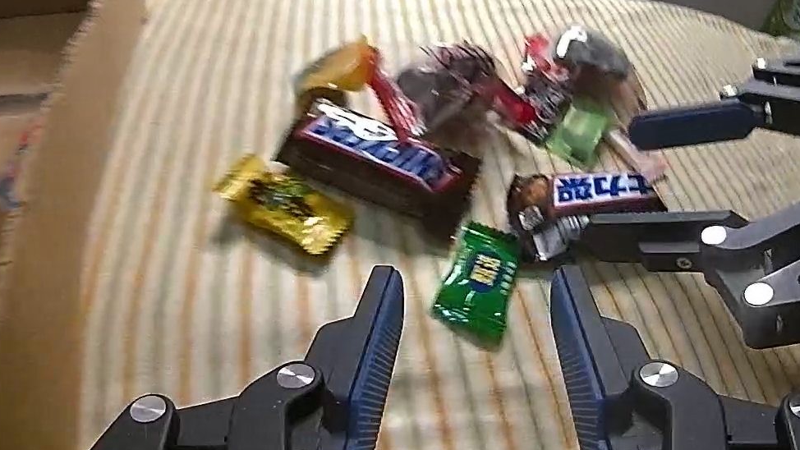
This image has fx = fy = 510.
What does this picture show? An open gripper with dark jaws reaches toward an assortment of wrapped candies and chocolate bars, while another gripper comes in from the right.
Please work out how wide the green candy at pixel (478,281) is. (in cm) Roughly 2.4 cm.
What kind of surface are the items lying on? They are lying on a cream-coloured cloth with stripes.
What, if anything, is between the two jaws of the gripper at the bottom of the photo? The jaws are open and not gripping anything, with a green-wrapped candy lying just ahead of them.
